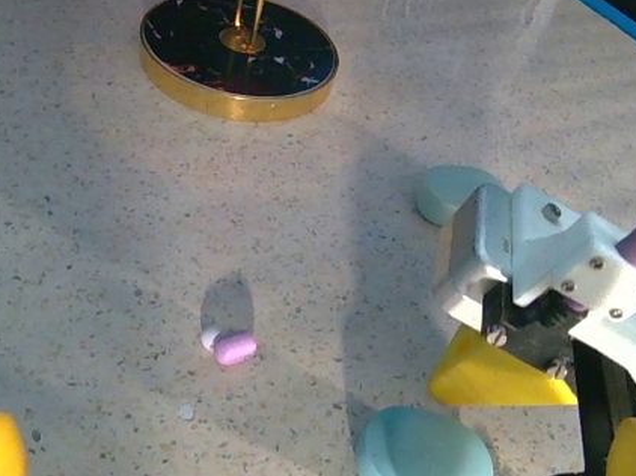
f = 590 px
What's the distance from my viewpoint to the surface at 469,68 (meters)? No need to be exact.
I'd estimate 0.55m.

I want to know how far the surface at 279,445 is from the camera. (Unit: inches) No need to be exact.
The depth is 11in.

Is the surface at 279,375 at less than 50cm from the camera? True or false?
true

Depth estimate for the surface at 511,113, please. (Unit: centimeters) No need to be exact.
Approximately 51cm.

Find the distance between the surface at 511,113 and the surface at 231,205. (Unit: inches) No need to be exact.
It comes to 11in.

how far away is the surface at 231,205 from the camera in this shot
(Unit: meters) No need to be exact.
Approximately 0.36m.

